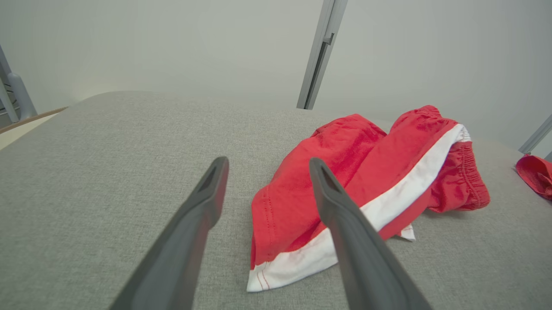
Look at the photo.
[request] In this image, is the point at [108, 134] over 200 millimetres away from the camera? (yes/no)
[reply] yes
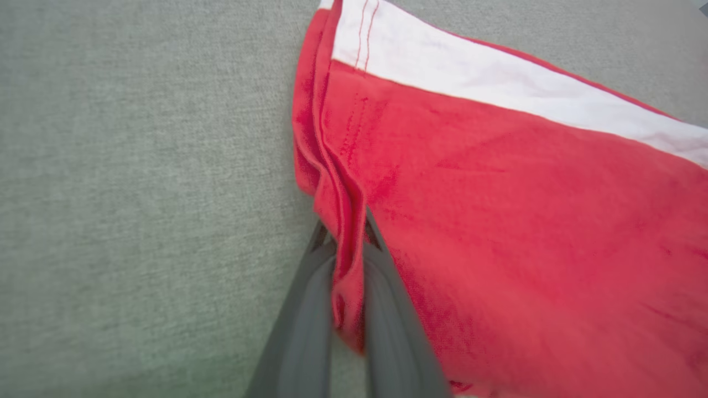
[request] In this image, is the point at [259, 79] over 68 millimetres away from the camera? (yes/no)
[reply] yes
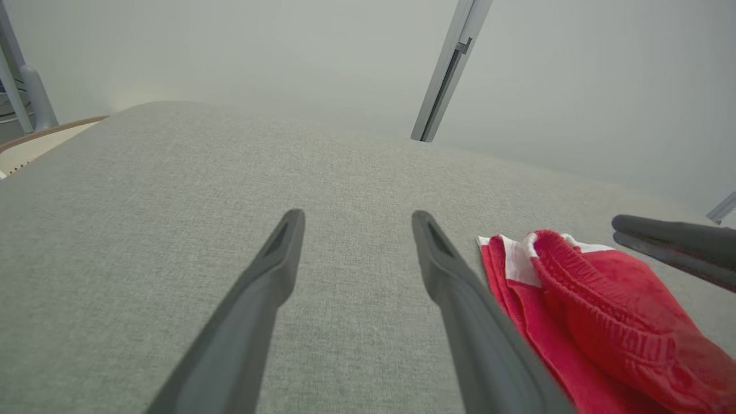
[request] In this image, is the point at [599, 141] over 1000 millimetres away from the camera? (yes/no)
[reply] no
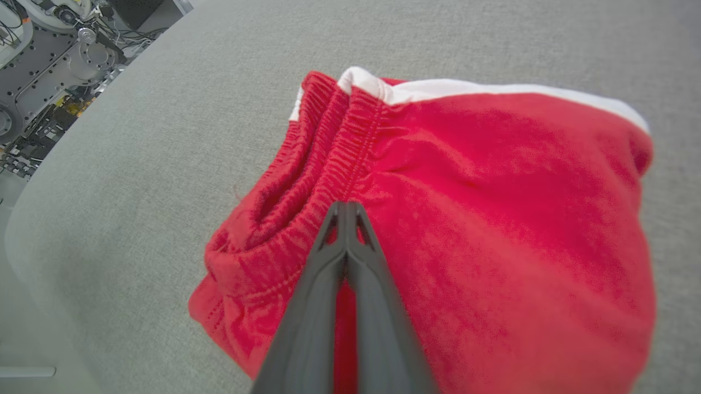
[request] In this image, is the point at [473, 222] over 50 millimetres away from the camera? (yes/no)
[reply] yes
